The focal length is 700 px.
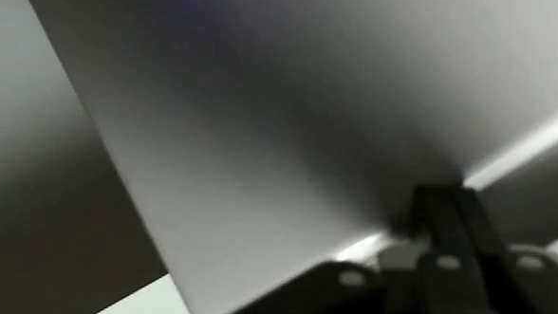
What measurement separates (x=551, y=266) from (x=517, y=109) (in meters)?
0.054

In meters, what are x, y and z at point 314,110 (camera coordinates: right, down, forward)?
(0.008, -0.011, 0.163)

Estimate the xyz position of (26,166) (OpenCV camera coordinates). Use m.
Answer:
(-0.504, 0.020, 1.415)

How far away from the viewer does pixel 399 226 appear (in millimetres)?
167

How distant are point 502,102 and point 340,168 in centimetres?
4.3

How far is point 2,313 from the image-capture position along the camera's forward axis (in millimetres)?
1409

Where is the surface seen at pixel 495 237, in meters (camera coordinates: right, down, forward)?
(0.044, 0.016, 0.138)

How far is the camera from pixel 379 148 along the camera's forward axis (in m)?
0.165

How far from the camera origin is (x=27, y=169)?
141.5 centimetres

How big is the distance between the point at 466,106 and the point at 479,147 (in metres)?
0.011

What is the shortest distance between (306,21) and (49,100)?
133.9 cm

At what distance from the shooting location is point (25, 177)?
1.415m

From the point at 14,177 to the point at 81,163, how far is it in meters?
0.137

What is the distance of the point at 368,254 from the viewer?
0.166 metres

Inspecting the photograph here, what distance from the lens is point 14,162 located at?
1.417 metres

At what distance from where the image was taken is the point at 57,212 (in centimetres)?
140.8

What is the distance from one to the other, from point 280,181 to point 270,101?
0.019 m

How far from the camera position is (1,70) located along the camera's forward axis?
1.421m
